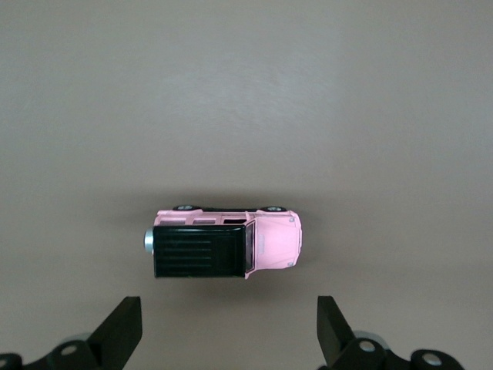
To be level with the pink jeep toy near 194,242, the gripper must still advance 6 cm.
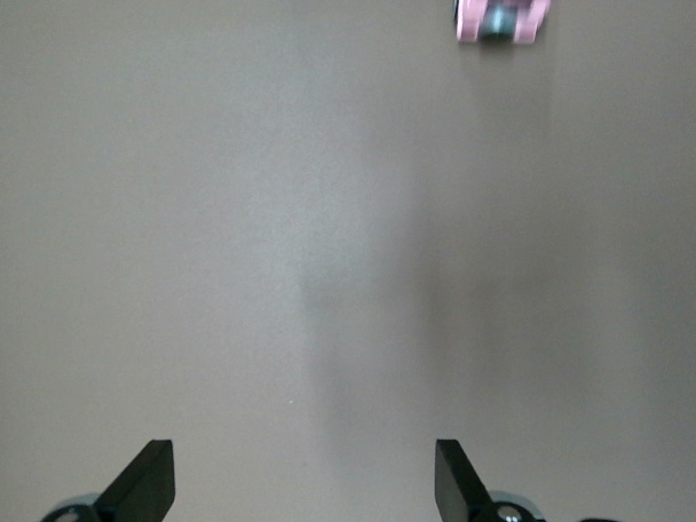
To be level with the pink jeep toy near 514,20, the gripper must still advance 14 cm.
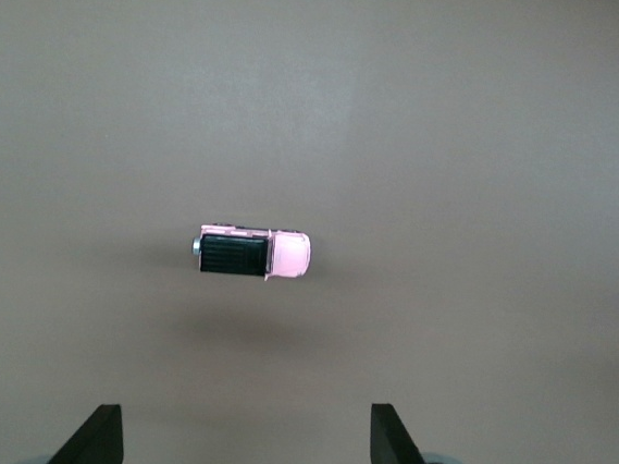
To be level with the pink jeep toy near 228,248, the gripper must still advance 30 cm.
